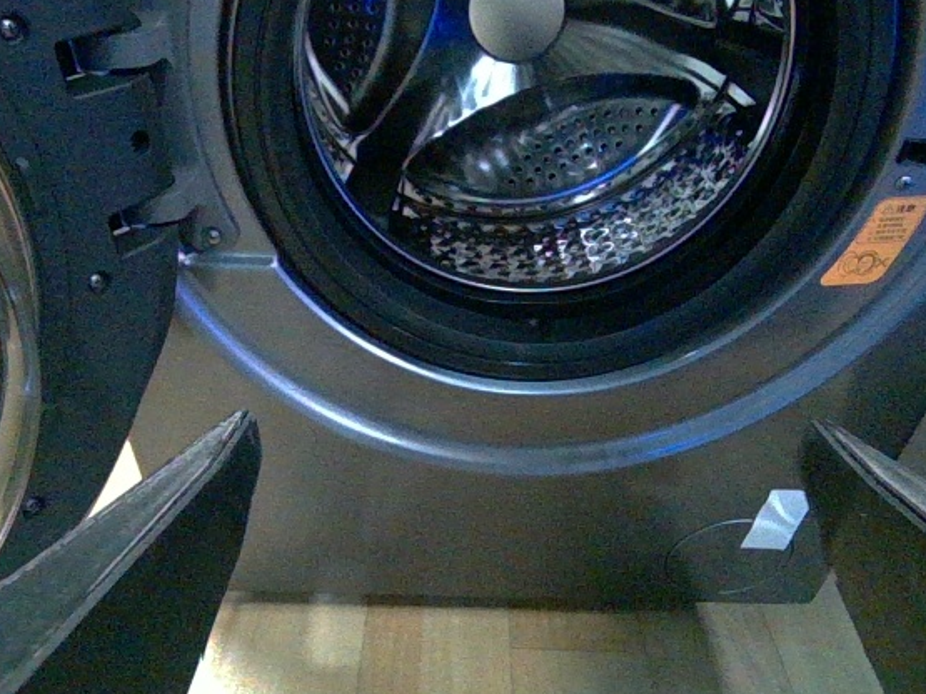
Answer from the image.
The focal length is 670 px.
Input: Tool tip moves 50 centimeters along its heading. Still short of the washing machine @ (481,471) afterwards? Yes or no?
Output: No.
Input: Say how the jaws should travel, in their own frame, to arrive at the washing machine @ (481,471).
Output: 0.5 centimeters to the right; 29.4 centimeters down; 30.3 centimeters forward.
